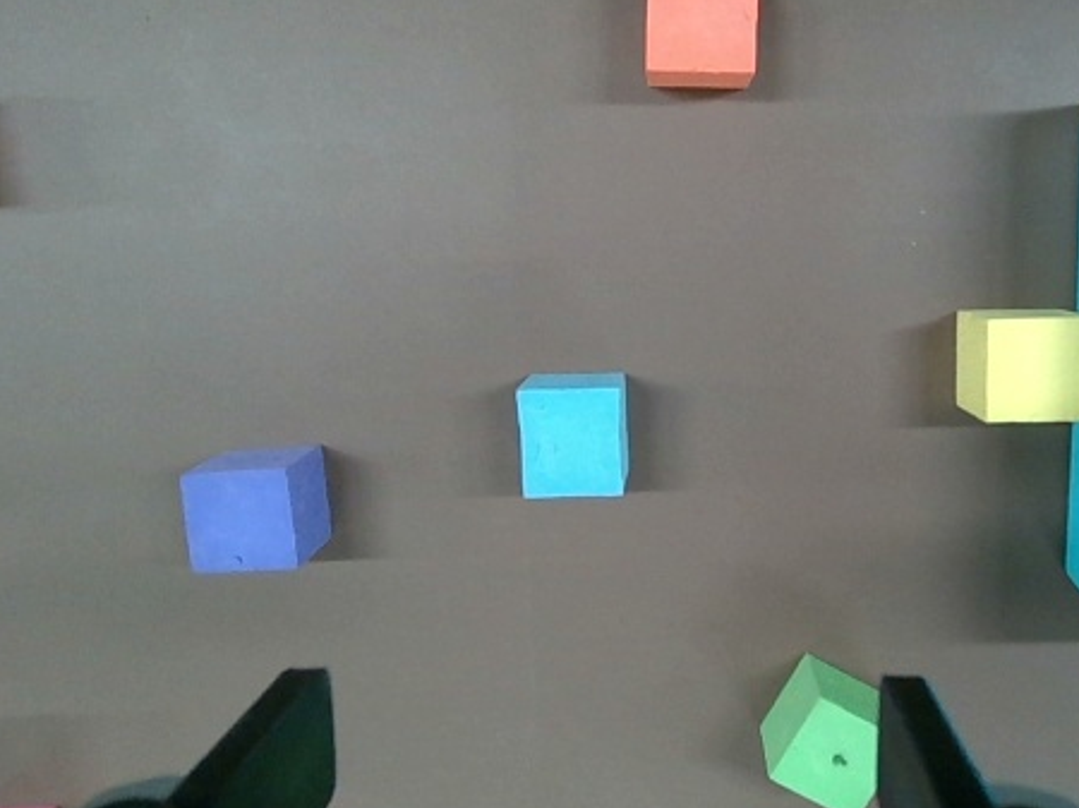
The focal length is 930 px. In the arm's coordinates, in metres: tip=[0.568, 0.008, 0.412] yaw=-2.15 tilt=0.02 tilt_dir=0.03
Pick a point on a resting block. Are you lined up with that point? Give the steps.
Resting block: pixel (255, 504)
Spot straight below the gripper: (658, 387)
Gap right in the image ≈ -0.232 m
Gap up in the image ≈ -0.058 m
Image right, in the arm's axes = (cos(yaw), sin(yaw)) = (cos(-2.15), sin(-2.15)) = (-0.547, -0.837)
Image up, in the arm's axes = (-sin(yaw), cos(yaw)) = (0.837, -0.547)
Move = gap right × image right + gap up × image up = -0.232 × (-0.547, -0.837) + (-0.058) × (0.837, -0.547) = (0.078, 0.226) m
Goal = tip + move = (0.568, 0.008) + (0.078, 0.226) = (0.646, 0.234) m
Length of the move = √(0.078² + 0.226²) = 0.239 m
Lined up (within 0.02 m)? 0.239 ≥ 0.02, so no
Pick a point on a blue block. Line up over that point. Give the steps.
Blue block: pixel (576, 456)
Spot straight below the gripper: (658, 387)
Gap right in the image ≈ -0.046 m
Gap up in the image ≈ -0.032 m
Image right, in the arm's axes = (cos(yaw), sin(yaw)) = (cos(-2.15), sin(-2.15)) = (-0.547, -0.837)
Image up, in the arm's axes = (-sin(yaw), cos(yaw)) = (0.837, -0.547)
Move = gap right × image right + gap up × image up = -0.046 × (-0.547, -0.837) + (-0.032) × (0.837, -0.547) = (-0.002, 0.056) m
Goal = tip + move = (0.568, 0.008) + (-0.002, 0.056) = (0.566, 0.064) m
Length of the move = √((-0.002)² + 0.056²) = 0.056 m
Lined up already (within 0.02 m)? 0.056 ≥ 0.02, so no
